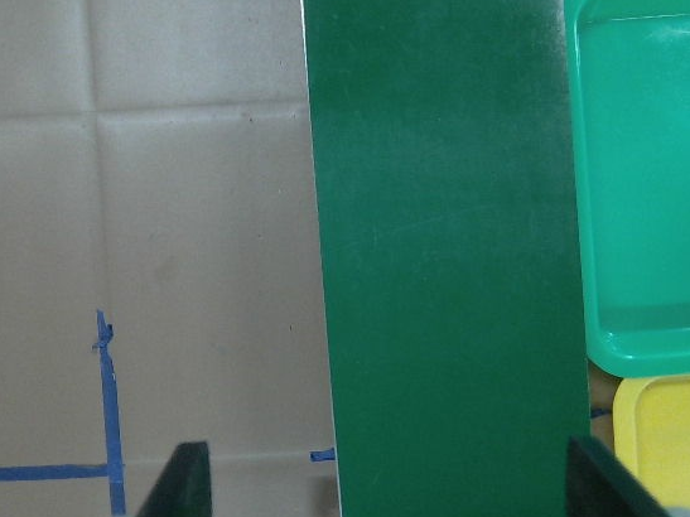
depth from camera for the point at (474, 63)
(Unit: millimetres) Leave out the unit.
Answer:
326
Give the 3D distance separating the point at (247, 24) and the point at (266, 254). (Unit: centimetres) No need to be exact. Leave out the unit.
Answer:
16
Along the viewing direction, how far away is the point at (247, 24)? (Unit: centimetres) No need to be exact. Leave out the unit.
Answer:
40
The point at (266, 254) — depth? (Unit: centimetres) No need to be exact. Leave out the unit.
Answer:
41
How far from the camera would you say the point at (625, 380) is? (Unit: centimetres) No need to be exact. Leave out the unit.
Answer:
38
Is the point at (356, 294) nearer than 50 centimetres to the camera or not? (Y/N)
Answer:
Y
